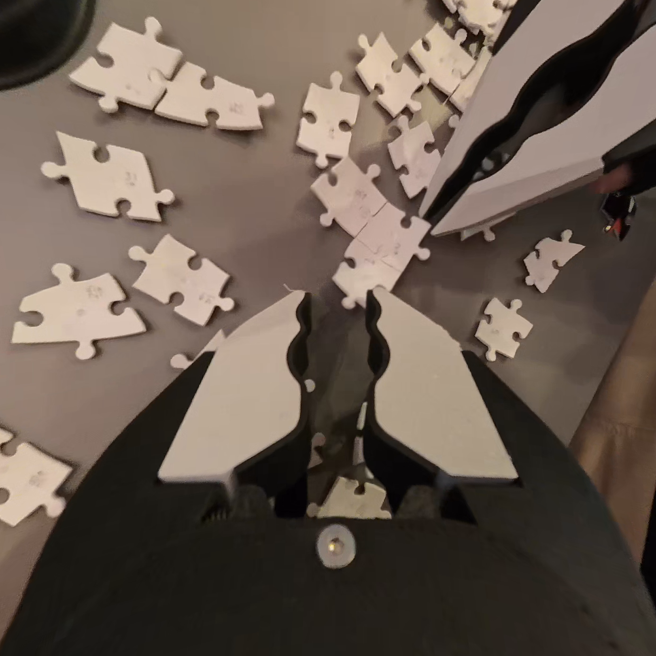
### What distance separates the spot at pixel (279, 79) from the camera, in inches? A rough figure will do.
6 in

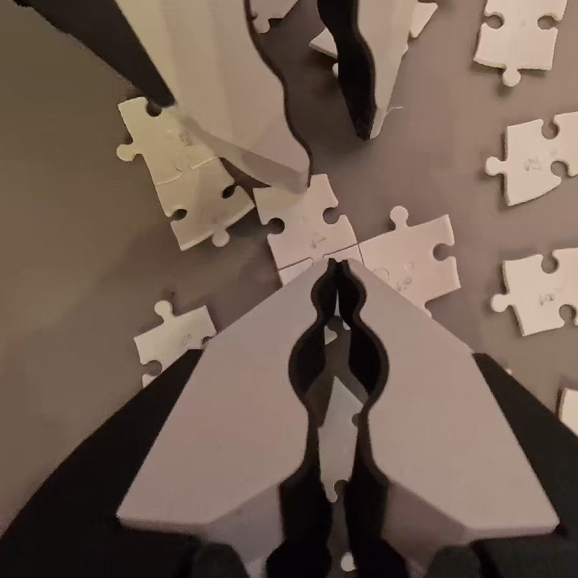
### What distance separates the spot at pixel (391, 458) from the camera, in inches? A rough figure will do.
3 in

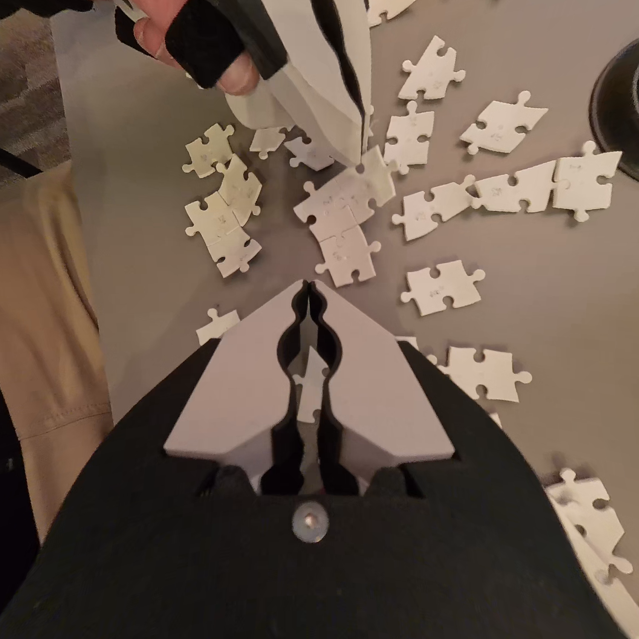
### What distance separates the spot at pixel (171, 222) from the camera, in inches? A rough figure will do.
8 in

